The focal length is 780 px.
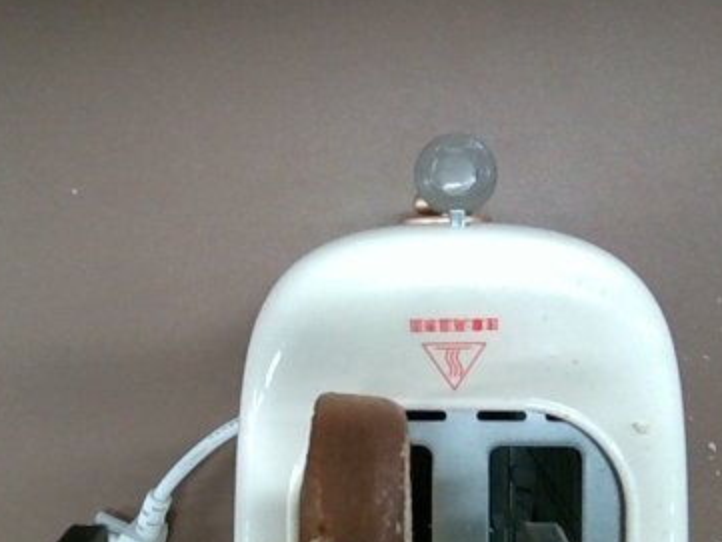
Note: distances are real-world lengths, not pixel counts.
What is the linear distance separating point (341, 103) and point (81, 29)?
5.34 inches

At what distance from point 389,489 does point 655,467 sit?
101 mm

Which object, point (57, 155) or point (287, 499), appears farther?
point (57, 155)

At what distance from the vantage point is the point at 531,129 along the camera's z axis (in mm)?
370

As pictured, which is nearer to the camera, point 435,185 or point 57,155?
point 435,185

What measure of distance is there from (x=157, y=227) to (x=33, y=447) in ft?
0.417

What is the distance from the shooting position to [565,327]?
0.688 feet

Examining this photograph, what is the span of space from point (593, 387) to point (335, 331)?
71 millimetres

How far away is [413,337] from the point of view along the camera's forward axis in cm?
21.2

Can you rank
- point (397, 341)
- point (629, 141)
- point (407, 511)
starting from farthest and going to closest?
1. point (629, 141)
2. point (397, 341)
3. point (407, 511)

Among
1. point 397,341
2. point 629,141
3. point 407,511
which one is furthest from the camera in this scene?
point 629,141

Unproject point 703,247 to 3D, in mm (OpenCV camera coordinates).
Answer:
(163, -12, 366)

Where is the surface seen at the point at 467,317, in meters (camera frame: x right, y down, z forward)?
(0.029, 0.012, 0.211)

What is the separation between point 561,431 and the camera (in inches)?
8.42

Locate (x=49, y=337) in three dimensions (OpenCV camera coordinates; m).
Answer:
(-0.155, 0.033, 0.387)

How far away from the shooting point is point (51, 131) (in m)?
0.384

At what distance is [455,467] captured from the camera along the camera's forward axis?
0.218 meters

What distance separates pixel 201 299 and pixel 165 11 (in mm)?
143

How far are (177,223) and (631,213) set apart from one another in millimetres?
220

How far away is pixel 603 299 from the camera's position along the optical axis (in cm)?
21.1

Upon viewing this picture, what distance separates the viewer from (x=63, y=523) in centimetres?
38.8

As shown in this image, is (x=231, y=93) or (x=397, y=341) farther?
(x=231, y=93)

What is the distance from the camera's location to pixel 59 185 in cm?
38.4
